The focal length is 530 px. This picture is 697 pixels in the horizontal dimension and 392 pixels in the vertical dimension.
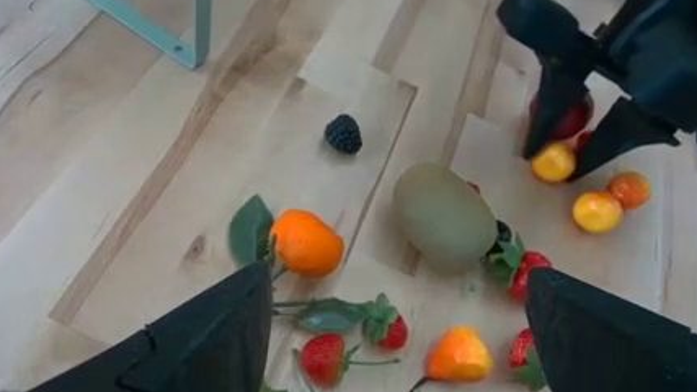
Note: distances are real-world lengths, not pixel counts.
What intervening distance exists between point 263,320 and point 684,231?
426mm

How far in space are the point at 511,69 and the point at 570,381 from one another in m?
0.410

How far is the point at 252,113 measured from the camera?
1.197 ft

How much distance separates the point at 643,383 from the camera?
0.070m

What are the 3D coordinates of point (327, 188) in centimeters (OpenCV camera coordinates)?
(-1.4, -0.5, 35.1)

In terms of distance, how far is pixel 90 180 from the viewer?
312 mm

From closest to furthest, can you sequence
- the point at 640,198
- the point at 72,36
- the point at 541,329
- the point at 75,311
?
the point at 541,329, the point at 75,311, the point at 72,36, the point at 640,198

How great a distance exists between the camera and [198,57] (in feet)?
1.211

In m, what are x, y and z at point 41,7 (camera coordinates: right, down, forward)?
(-0.212, -0.130, 0.363)

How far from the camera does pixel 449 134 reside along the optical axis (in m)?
0.402

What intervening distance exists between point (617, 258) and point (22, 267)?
15.17 inches

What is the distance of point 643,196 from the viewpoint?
1.282 feet

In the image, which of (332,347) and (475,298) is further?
(475,298)

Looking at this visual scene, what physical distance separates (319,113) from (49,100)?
173mm

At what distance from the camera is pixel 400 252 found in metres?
0.341

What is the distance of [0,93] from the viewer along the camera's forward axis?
324 millimetres

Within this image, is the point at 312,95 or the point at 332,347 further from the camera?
the point at 312,95

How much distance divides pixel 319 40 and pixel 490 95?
0.148 meters

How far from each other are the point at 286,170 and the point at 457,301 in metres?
0.139

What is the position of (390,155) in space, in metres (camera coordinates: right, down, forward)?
(0.030, -0.029, 0.378)

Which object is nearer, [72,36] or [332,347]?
[332,347]

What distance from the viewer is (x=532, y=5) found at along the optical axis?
1.041 feet

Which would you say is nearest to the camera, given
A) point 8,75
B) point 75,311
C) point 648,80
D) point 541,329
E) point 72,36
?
point 541,329
